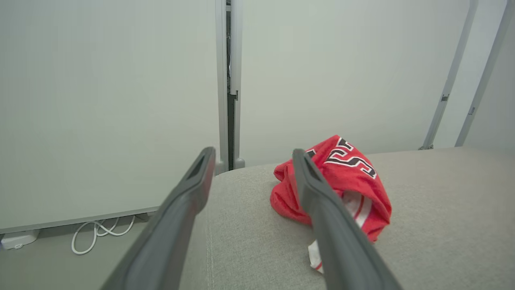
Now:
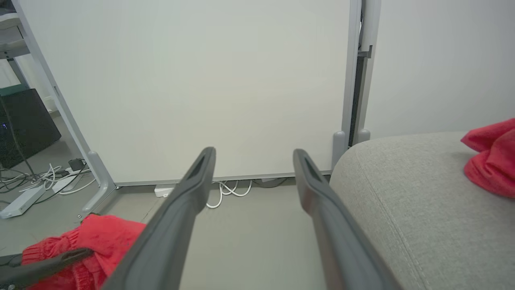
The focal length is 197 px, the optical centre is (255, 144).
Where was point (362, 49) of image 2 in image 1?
[230, 92]
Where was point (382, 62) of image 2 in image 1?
[247, 104]
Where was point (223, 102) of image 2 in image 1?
[92, 133]
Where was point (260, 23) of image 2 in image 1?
[131, 59]
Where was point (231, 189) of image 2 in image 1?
[109, 229]
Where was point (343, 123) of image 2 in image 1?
[222, 153]
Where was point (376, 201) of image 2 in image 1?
[206, 230]
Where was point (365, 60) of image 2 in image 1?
[234, 101]
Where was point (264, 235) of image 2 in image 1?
hidden
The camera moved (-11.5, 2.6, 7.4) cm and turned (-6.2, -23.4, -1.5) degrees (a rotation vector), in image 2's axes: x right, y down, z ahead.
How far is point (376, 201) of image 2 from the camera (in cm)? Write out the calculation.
Same point in image 1: (206, 230)
Lens distortion: small
Corrected for the turn = (206, 230) rotated by (6.2, 23.4, 1.5) degrees = (286, 204)
Shift in x = 286 − 376 = -90 px
Pixels from centre = 286 − 255 = 31 px
Depth = (focal length × move right − pixels from centre × move ahead) ÷ shift = (197 × (-11.5) − 31 × 7.4) ÷ (-90) = (-2265.5 − 229.4) ÷ (-90) = -2494.9 ÷ (-90) = 27.7 cm
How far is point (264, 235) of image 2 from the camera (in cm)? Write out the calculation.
Same point in image 1: hidden, so can't triangulate
Depth by eye ≈ 62.8 cm
